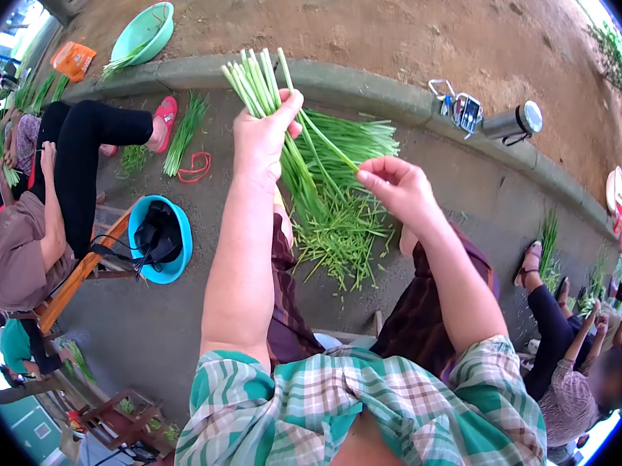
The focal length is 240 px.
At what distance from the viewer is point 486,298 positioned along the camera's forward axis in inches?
9.75

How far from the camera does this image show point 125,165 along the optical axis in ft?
2.695

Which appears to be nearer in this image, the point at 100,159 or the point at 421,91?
the point at 421,91

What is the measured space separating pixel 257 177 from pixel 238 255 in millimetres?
88

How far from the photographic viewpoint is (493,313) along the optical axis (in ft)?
0.794

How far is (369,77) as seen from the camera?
59.9cm

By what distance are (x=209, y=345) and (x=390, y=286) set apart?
0.688m

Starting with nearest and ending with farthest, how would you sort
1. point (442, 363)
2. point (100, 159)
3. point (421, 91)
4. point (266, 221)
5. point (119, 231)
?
point (266, 221)
point (442, 363)
point (421, 91)
point (119, 231)
point (100, 159)

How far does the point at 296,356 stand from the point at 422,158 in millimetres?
728

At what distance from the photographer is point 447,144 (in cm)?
74.2

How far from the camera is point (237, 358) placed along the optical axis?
0.239m

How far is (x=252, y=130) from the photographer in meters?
0.240

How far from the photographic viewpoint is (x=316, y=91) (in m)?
0.661

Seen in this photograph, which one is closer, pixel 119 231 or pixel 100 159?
pixel 119 231

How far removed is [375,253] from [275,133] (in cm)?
63.1

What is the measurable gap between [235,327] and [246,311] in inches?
1.00

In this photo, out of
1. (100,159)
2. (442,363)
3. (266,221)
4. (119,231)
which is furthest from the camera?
(100,159)

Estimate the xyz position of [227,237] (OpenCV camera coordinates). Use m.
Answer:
(-0.093, 0.005, 0.255)

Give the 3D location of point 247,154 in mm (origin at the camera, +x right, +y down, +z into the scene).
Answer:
(-66, -82, 235)

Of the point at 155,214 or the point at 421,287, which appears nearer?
the point at 421,287

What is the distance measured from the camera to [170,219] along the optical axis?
2.479 feet

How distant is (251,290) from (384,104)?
0.661m

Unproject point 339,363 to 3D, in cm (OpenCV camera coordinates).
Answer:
(3.9, 18.0, 29.3)
